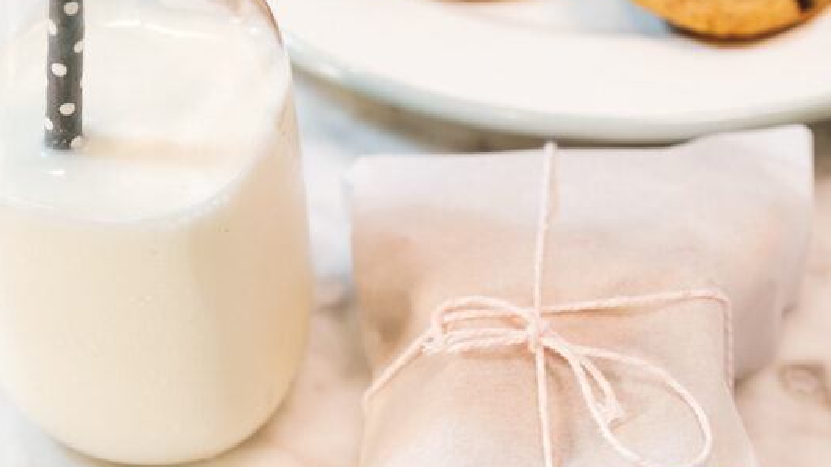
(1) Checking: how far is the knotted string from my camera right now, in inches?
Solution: Around 17.8 in.
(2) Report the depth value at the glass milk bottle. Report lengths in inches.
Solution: Around 16.8 in.
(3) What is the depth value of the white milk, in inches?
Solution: Around 16.6 in.
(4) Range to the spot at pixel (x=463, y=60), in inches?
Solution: Around 21.1 in.
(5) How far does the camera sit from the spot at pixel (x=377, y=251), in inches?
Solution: Around 19.1 in.
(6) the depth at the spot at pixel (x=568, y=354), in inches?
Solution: Around 17.7 in.
